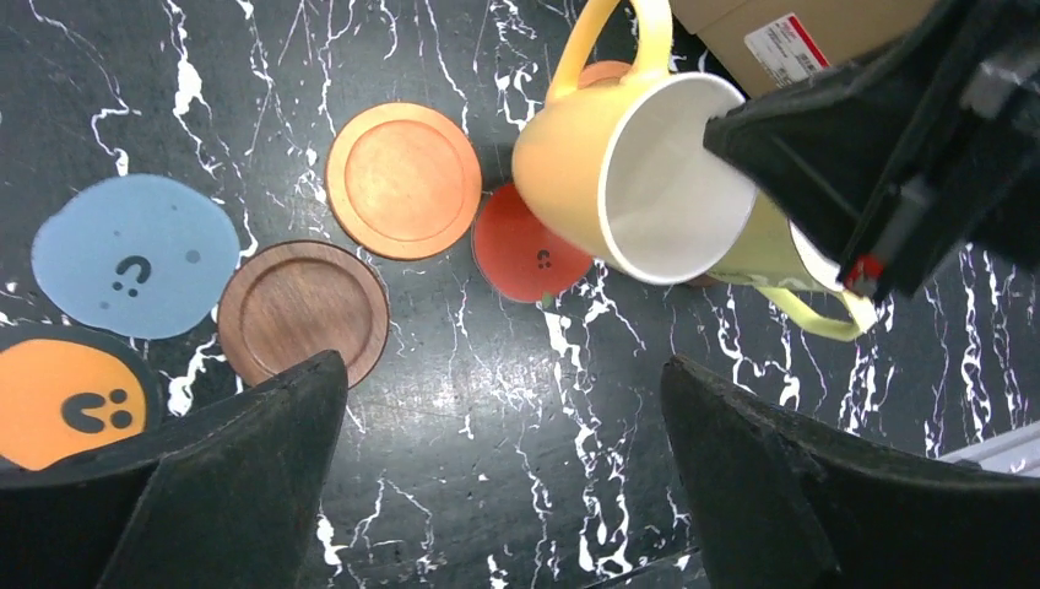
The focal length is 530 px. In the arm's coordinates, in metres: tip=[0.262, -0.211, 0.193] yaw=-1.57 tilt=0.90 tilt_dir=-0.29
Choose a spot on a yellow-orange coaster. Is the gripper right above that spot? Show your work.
Yellow-orange coaster: pixel (402, 168)
Spot straight below the gripper: (404, 321)
Error right in the image ≈ -0.002 m
Error up in the image ≈ 0.089 m
Image right, in the arm's axes = (cos(yaw), sin(yaw)) = (cos(-1.57), sin(-1.57)) = (0.001, -1.000)
Image up, in the arm's axes = (-sin(yaw), cos(yaw)) = (1.000, 0.001)
Move = error right · image right + error up · image up = -0.002 · (0.001, -1.000) + 0.089 · (1.000, 0.001) = (0.089, 0.002) m
Goal = tip + move = (0.262, -0.211) + (0.089, 0.002) = (0.351, -0.209) m
Length of the move = √(0.089² + 0.002²) = 0.089 m
Lined up (within 0.02 m)? 0.089 ≥ 0.02, so no
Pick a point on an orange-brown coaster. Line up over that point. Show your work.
Orange-brown coaster: pixel (304, 306)
Spot straight below the gripper: (404, 321)
Error right in the image ≈ -0.055 m
Error up in the image ≈ 0.010 m
Image right, in the arm's axes = (cos(yaw), sin(yaw)) = (cos(-1.57), sin(-1.57)) = (0.001, -1.000)
Image up, in the arm's axes = (-sin(yaw), cos(yaw)) = (1.000, 0.001)
Move = error right · image right + error up · image up = -0.055 · (0.001, -1.000) + 0.010 · (1.000, 0.001) = (0.010, 0.055) m
Goal = tip + move = (0.262, -0.211) + (0.010, 0.055) = (0.272, -0.156) m
Length of the move = √(0.010² + 0.055²) = 0.056 m
Lined up before moving (within 0.02 m)? 0.056 ≥ 0.02, so no
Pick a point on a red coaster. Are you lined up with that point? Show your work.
Red coaster: pixel (532, 264)
Spot straight below the gripper: (404, 321)
Error right in the image ≈ 0.081 m
Error up in the image ≈ 0.035 m
Image right, in the arm's axes = (cos(yaw), sin(yaw)) = (cos(-1.57), sin(-1.57)) = (0.001, -1.000)
Image up, in the arm's axes = (-sin(yaw), cos(yaw)) = (1.000, 0.001)
Move = error right · image right + error up · image up = 0.081 · (0.001, -1.000) + 0.035 · (1.000, 0.001) = (0.035, -0.081) m
Goal = tip + move = (0.262, -0.211) + (0.035, -0.081) = (0.297, -0.292) m
Length of the move = √(0.035² + (-0.081)²) = 0.088 m
Lined up (within 0.02 m)? 0.088 ≥ 0.02, so no
